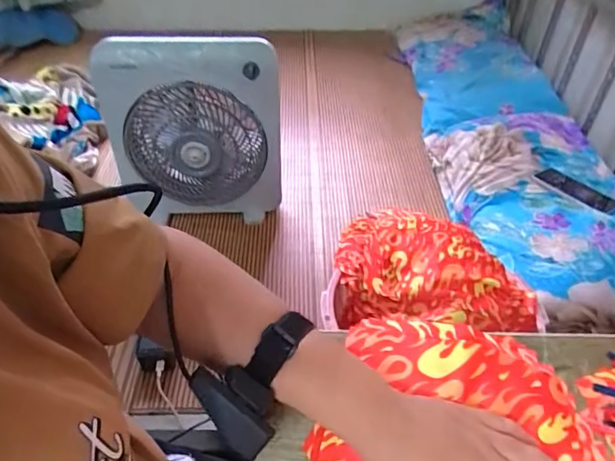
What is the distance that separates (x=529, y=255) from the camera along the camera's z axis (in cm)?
87.5

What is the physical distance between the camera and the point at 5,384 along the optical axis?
198mm

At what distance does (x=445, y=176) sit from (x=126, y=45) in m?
0.726

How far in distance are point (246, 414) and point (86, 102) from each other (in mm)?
1185

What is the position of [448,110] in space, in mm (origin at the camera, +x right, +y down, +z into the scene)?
(407, -348, 1376)

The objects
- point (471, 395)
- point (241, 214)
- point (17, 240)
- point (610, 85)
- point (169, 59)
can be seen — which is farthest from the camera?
point (610, 85)

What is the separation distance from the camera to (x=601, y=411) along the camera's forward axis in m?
0.382

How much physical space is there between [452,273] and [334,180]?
1.780 feet

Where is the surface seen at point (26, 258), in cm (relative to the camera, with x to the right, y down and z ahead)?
(-13.1, 1.3, 22.3)

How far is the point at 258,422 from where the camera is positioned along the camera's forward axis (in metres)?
0.330

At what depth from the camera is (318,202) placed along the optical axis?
114.5 cm

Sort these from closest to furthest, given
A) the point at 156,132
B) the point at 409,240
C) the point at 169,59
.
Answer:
1. the point at 409,240
2. the point at 169,59
3. the point at 156,132

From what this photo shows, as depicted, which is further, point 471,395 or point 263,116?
point 263,116

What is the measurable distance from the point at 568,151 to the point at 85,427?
1146 mm

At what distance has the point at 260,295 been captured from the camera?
0.369 m

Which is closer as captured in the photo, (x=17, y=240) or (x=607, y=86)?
(x=17, y=240)

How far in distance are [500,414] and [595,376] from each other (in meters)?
0.107

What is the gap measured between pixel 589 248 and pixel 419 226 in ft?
1.132

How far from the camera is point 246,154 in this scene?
953 mm

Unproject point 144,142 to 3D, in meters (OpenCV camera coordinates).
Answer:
(-0.313, -0.170, 0.917)

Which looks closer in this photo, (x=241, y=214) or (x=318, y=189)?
(x=241, y=214)

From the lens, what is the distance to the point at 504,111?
1.255 m

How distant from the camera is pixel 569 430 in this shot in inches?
14.43
